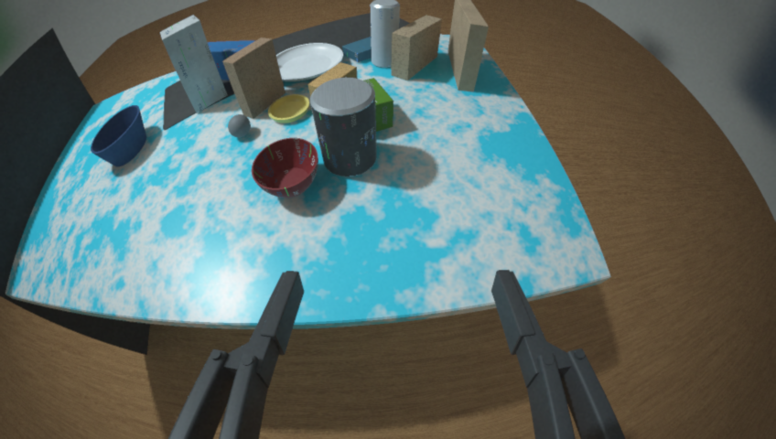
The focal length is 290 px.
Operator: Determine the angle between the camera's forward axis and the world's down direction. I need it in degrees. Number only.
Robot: 31
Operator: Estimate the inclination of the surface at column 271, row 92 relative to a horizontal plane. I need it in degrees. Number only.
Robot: 90
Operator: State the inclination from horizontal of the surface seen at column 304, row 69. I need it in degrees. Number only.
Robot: 0
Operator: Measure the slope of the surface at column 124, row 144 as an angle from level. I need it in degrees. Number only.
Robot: 74
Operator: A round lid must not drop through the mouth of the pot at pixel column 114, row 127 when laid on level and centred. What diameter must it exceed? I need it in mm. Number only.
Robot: 124
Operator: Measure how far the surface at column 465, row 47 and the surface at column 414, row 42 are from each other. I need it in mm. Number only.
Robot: 89
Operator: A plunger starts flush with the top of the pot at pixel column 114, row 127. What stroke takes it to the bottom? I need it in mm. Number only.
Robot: 60
